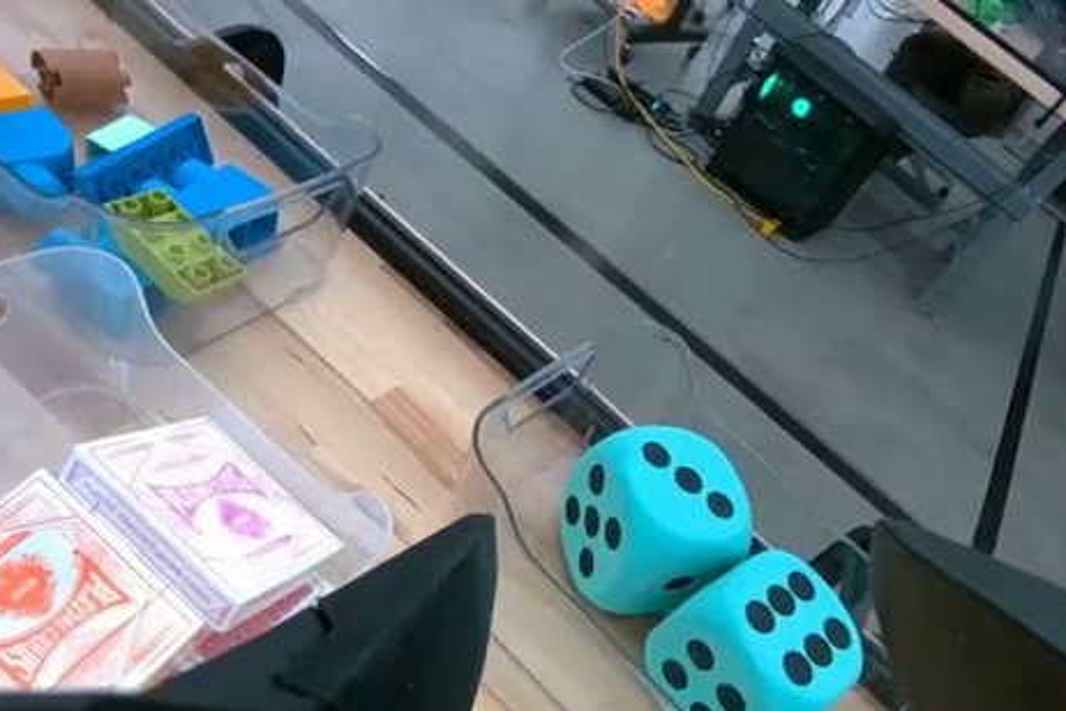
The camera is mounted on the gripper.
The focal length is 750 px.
Prompt: Which is longer when measured in real life, the dice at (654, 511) or the green brick at (183, 262)?
Response: the dice

Prompt: Hey, the place where the dice at (654, 511) is: how would the green brick at (183, 262) have to move to get there, in the camera's left/right, up/down and forward/back? Measure in cm.
Response: 23.9 cm right, then 12.6 cm down, then 0.1 cm back

